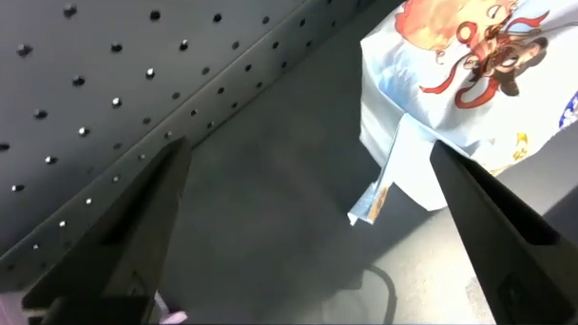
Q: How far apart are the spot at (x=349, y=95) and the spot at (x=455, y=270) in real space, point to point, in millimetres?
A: About 140 mm, straight-line.
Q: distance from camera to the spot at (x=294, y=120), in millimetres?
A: The spot at (x=294, y=120) sits about 243 mm away.
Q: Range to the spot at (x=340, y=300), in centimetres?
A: Looks like 20.4 cm.
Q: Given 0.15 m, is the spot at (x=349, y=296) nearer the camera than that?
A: No.
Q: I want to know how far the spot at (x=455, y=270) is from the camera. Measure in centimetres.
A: Roughly 19.4 cm.
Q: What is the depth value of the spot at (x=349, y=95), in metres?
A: It's 0.238 m away.
